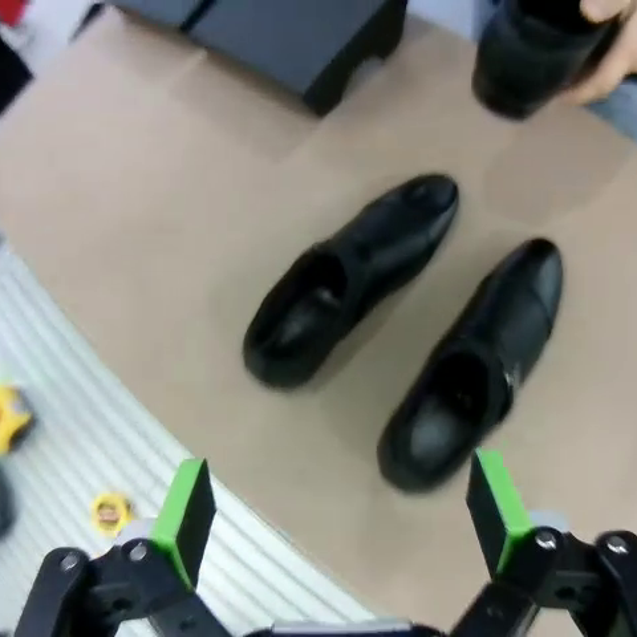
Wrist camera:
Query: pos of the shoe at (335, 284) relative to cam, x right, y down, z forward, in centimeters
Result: (-0.1, -3.8, 41.8)
